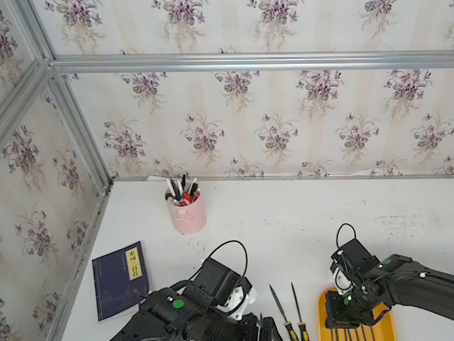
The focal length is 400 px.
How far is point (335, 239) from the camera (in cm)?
77.3
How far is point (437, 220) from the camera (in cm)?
114.0
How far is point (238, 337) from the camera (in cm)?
68.3
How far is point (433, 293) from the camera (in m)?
0.584
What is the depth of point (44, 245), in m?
0.971
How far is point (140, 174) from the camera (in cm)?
125.0
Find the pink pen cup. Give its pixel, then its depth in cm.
(190, 218), 103.5 cm
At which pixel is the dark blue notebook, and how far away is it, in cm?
(120, 274), 100.3 cm
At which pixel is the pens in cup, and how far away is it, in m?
(180, 193), 1.068 m
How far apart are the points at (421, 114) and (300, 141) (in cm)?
34.3
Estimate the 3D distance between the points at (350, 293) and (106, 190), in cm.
84.0
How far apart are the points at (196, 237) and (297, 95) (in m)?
0.466
